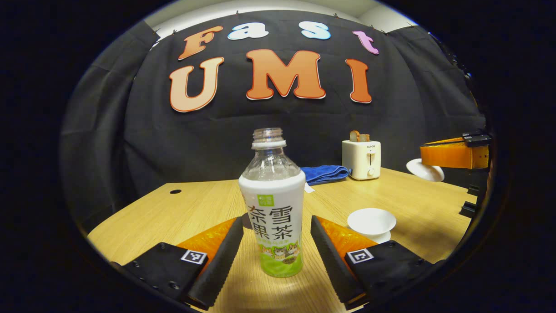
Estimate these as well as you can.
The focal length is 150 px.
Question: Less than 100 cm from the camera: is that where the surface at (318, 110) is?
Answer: yes

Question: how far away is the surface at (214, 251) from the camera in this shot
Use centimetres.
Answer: 7.3

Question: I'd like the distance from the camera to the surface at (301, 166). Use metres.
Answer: 0.671

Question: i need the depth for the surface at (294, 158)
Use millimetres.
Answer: 651

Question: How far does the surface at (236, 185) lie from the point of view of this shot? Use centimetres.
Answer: 55.4

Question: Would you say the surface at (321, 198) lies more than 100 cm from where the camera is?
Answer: no

